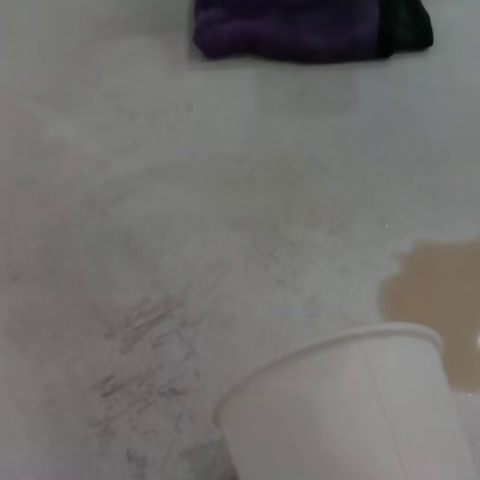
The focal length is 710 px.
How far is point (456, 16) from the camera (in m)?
0.41
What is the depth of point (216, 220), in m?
0.33
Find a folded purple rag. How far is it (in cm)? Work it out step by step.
Pixel: (309, 6)
Endpoints: (193, 6), (420, 3)
Span in pixels = sqrt((420 - 193)^2 + (6 - 3)^2) = 227 px
Real span ≈ 12.9 cm
Distance = focal length * real span / span in pixels = 710 * 12.9 / 227 = 40.3 cm
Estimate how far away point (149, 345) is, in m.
0.29
